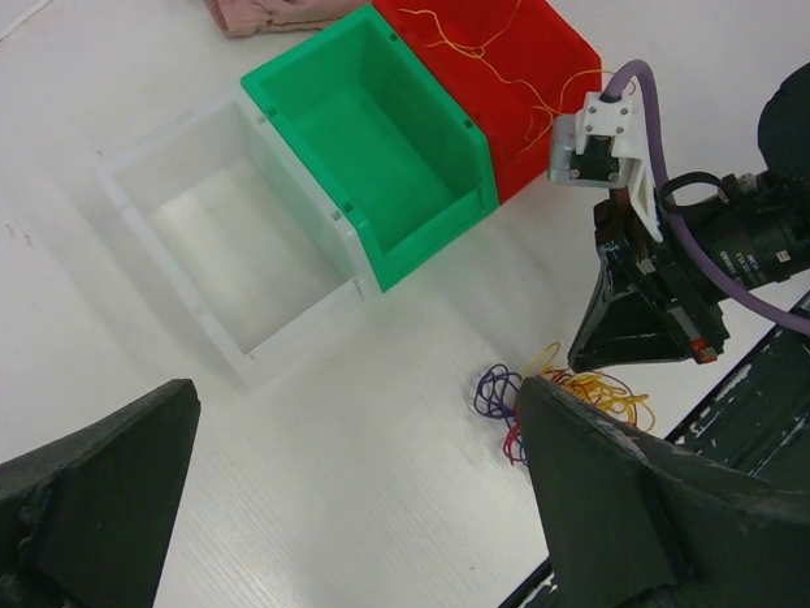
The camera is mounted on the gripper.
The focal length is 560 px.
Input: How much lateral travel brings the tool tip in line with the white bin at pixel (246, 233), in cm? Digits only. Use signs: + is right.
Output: -9.1
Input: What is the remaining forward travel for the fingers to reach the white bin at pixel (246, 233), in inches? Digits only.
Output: 10.2
